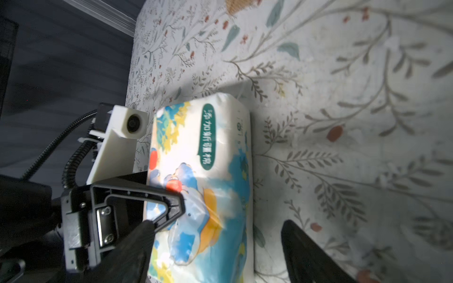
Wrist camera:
**Question:** In the picture from the camera on the wrist, what's the up/down difference between the cartoon-printed pack and the gripper's direction line?
**Answer:** up by 1 inch

**Question:** Give me the range from the camera to the cartoon-printed pack.
**Answer:** 5 inches

